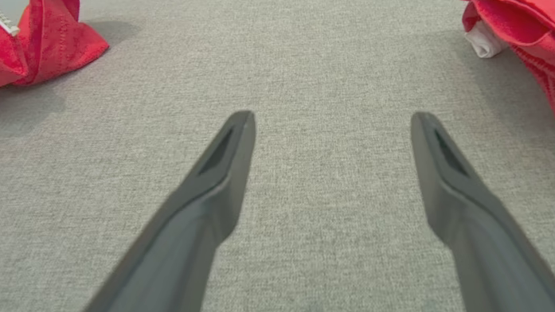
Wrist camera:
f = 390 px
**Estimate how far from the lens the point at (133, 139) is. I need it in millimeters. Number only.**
236

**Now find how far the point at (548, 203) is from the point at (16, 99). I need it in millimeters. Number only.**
332

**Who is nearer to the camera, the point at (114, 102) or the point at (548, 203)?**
point at (548, 203)

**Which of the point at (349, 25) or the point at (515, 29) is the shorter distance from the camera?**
point at (515, 29)

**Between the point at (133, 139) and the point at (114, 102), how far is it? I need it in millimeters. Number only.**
43

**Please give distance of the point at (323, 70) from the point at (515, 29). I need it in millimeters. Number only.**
118

